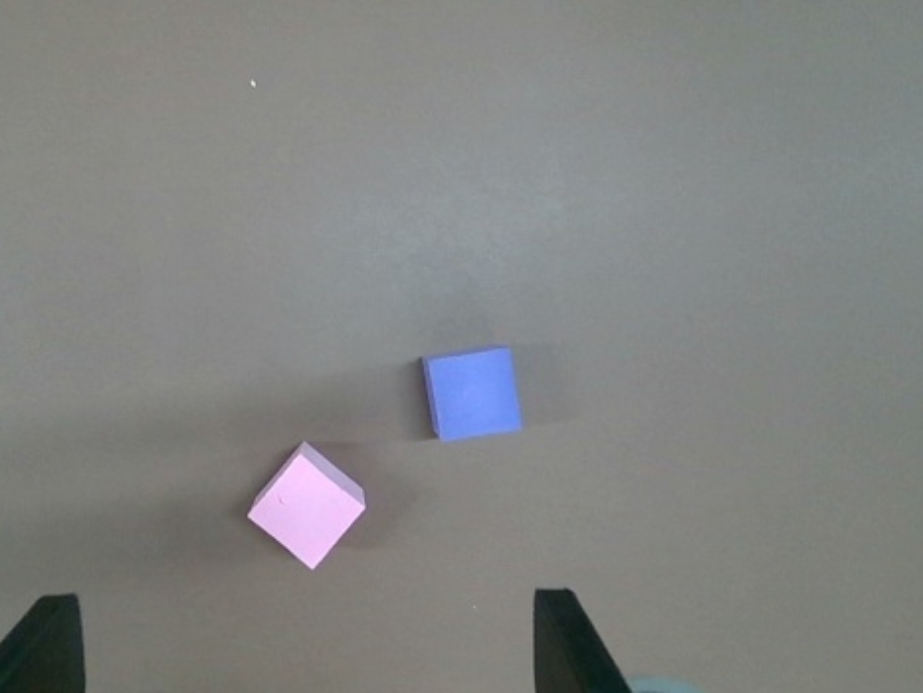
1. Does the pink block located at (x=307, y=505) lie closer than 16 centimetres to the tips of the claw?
no
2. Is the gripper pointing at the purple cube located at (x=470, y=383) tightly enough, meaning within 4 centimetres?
no
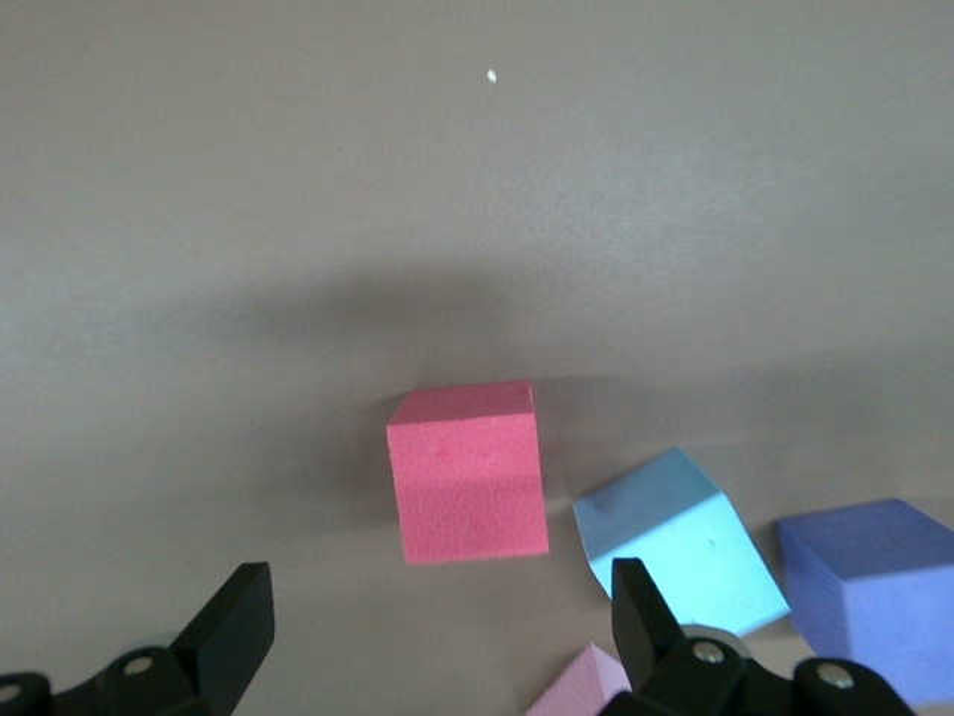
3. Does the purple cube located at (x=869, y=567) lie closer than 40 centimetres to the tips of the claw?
yes
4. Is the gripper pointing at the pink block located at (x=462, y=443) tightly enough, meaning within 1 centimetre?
no
